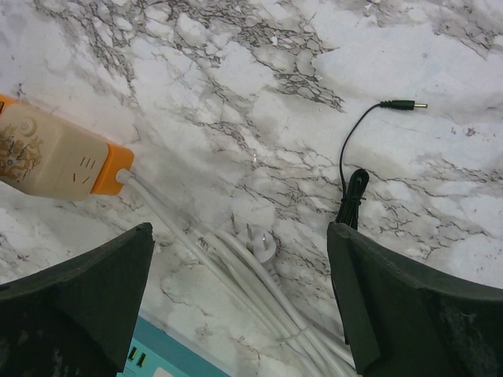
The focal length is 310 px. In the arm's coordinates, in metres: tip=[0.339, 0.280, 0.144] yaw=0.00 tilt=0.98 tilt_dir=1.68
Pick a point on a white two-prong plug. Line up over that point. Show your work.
White two-prong plug: at (262, 242)
Going straight down, the gripper lands at: (273, 227)
Error right in the picture ≈ -0.005 m
Error up in the picture ≈ -0.011 m
Picture right, in the arm's axes = (cos(yaw), sin(yaw)) = (cos(0.00), sin(0.00)) = (1.000, 0.000)
Picture up, in the arm's axes = (-sin(yaw), cos(yaw)) = (0.000, 1.000)
Move = error right × picture right + error up × picture up = -0.005 × (1.000, 0.000) + (-0.011) × (0.000, 1.000) = (-0.005, -0.011) m
New position = tip + move = (0.339, 0.280) + (-0.005, -0.011) = (0.334, 0.269) m
Length of the move = √((-0.005)² + (-0.011)²) = 0.012 m
Lined up before moving (within 0.02 m)? 0.012 < 0.02, so yes
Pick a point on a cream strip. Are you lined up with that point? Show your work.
Cream strip: at (56, 161)
Going straight down, the gripper lands at: (273, 227)
Error right in the picture ≈ -0.146 m
Error up in the picture ≈ 0.051 m
Picture right, in the arm's axes = (cos(yaw), sin(yaw)) = (cos(0.00), sin(0.00)) = (1.000, 0.000)
Picture up, in the arm's axes = (-sin(yaw), cos(yaw)) = (0.000, 1.000)
Move = error right × picture right + error up × picture up = -0.146 × (1.000, 0.000) + 0.051 × (0.000, 1.000) = (-0.146, 0.051) m
New position = tip + move = (0.339, 0.280) + (-0.146, 0.051) = (0.193, 0.331) m
Length of the move = √((-0.146)² + 0.051²) = 0.155 m
Lined up (within 0.02 m)? 0.155 ≥ 0.02, so no
